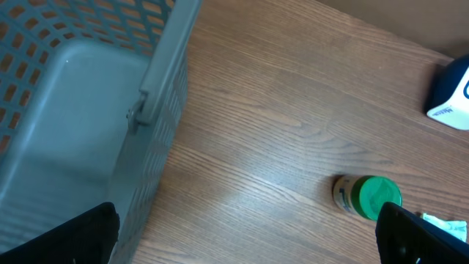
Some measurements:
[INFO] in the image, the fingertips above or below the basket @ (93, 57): Below.
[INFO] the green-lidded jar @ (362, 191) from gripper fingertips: 9.9 in.
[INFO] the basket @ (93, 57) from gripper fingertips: 17.5 in.
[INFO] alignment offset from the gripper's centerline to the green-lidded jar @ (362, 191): 6.1 in right, then 4.7 in down.
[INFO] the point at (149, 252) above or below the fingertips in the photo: Below.
